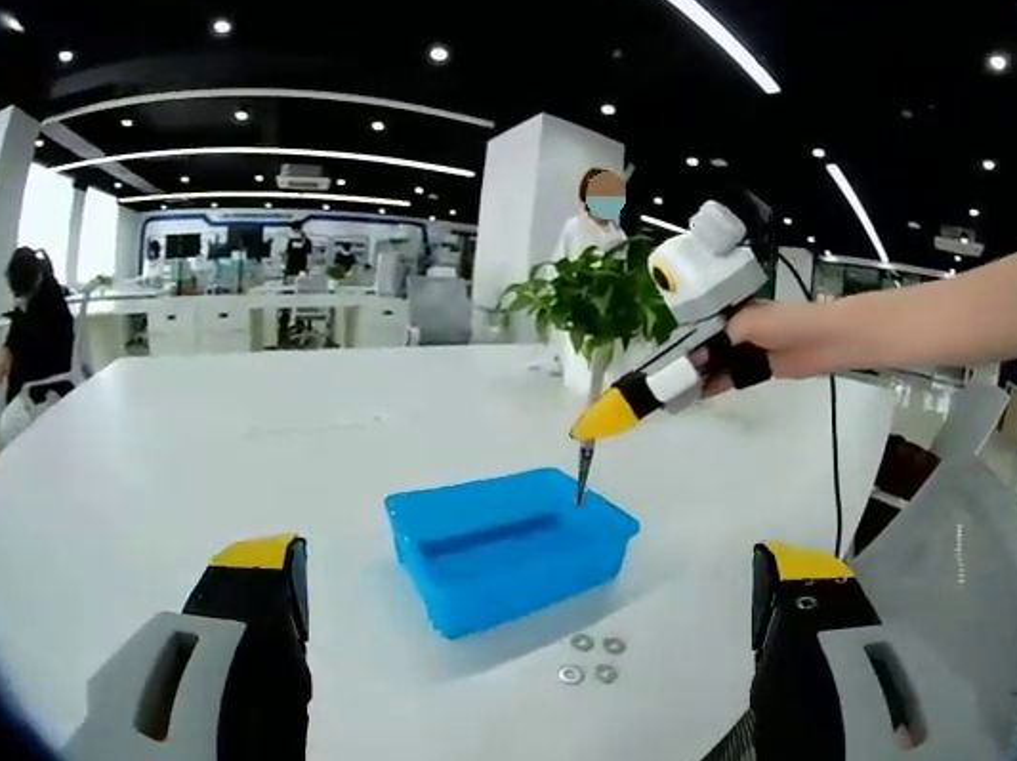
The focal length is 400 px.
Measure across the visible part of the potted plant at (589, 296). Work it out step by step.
True size ~ 22.8 cm
Endpoints: (558, 259), (631, 345)
Apparent size = sqrt((631 - 558)**2 + (345 - 259)**2) = 113 px
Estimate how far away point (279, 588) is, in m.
0.066
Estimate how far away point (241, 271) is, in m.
3.786
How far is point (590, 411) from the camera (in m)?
0.282
